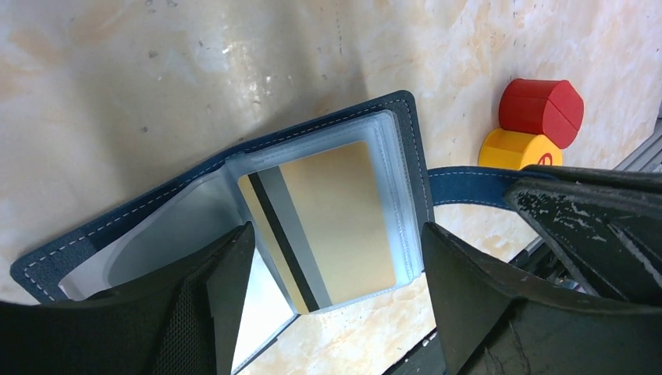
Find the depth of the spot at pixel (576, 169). Roughly 13.5 centimetres from the viewpoint.
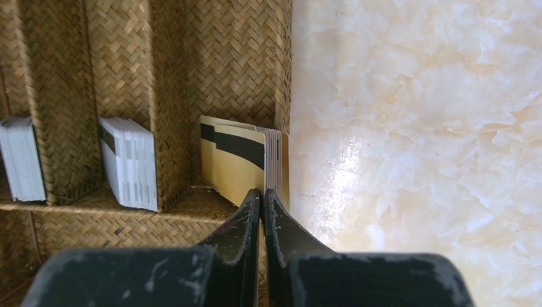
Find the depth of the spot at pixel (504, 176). Roughly 22.9 centimetres from the viewpoint.
